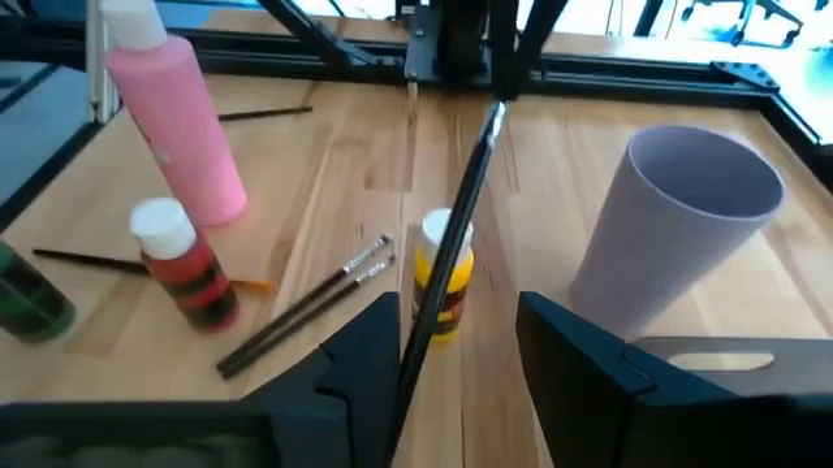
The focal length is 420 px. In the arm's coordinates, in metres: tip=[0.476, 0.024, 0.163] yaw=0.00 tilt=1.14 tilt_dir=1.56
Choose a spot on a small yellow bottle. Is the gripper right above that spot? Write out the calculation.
Small yellow bottle: at (457, 304)
Where the gripper would land: below the picture
Error right in the picture ≈ 0.011 m
Error up in the picture ≈ 0.086 m
Picture right, in the arm's axes = (cos(yaw), sin(yaw)) = (cos(0.00), sin(0.00)) = (1.000, 0.000)
Picture up, in the arm's axes = (-sin(yaw), cos(yaw)) = (0.000, 1.000)
Move = error right · picture right + error up · picture up = 0.011 · (1.000, 0.000) + 0.086 · (0.000, 1.000) = (0.011, 0.086) m
Goal = tip + move = (0.476, 0.024) + (0.011, 0.086) = (0.487, 0.110) m
Length of the move = √(0.011² + 0.086²) = 0.087 m
Lined up (within 0.02 m)? 0.087 ≥ 0.02, so no
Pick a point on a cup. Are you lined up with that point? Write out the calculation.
Cup: at (677, 234)
Where the gripper would land: below the picture
Error right in the picture ≈ 0.115 m
Error up in the picture ≈ 0.082 m
Picture right, in the arm's axes = (cos(yaw), sin(yaw)) = (cos(0.00), sin(0.00)) = (1.000, 0.000)
Picture up, in the arm's axes = (-sin(yaw), cos(yaw)) = (0.000, 1.000)
Move = error right · picture right + error up · picture up = 0.115 · (1.000, 0.000) + 0.082 · (0.000, 1.000) = (0.115, 0.082) m
Goal = tip + move = (0.476, 0.024) + (0.115, 0.082) = (0.591, 0.106) m
Length of the move = √(0.115² + 0.082²) = 0.141 m
Lined up (within 0.02 m)? 0.141 ≥ 0.02, so no
